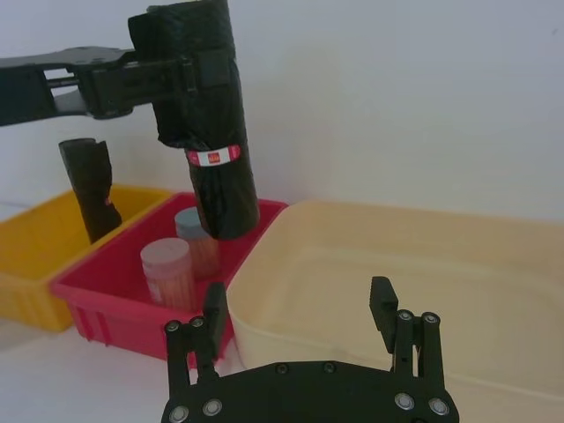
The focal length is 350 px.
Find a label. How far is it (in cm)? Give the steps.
Location: (216, 158)
Edge pixels: (187, 160), (240, 153)
Span in the image = sqrt((240 - 187)^2 + (160 - 153)^2) = 53 px
Physical span: about 3.6 cm
Depth = focal length * physical span / span in the image = 350 * 3.6 / 53 = 23.8 cm
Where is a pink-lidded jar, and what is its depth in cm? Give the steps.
Location: (167, 260)
Edge pixels: (147, 278), (191, 273)
Span in the image = sqrt((191 - 147)^2 + (278 - 273)^2) = 44 px
Physical span: about 4.5 cm
Depth = focal length * physical span / span in the image = 350 * 4.5 / 44 = 35.8 cm
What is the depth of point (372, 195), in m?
0.47
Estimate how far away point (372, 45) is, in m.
0.39
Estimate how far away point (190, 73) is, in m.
0.19
